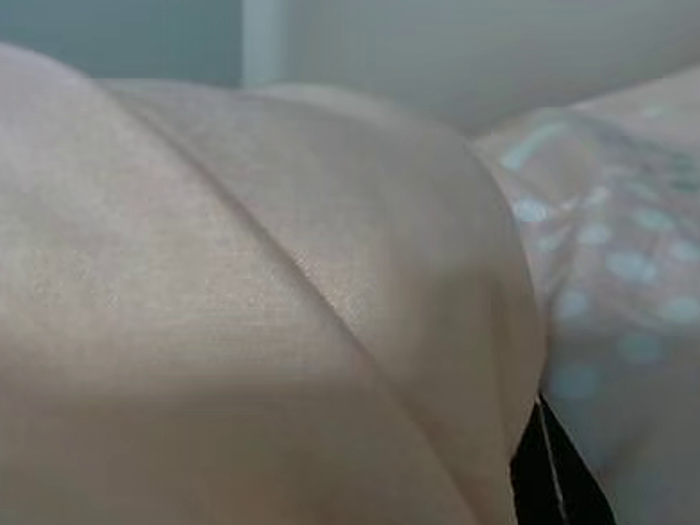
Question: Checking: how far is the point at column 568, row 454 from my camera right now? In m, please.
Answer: It's roughly 0.078 metres from the lens.

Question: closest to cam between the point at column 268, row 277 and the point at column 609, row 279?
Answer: The point at column 268, row 277 is closest.

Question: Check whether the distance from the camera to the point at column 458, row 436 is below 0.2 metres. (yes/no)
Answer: Yes.

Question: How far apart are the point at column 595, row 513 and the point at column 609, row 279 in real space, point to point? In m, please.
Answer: They're about 0.052 metres apart.

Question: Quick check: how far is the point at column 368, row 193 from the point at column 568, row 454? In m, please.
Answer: I get 0.036 metres.

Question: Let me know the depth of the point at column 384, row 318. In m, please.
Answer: It's roughly 0.070 metres from the lens.

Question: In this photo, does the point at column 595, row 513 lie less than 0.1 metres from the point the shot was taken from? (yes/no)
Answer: Yes.

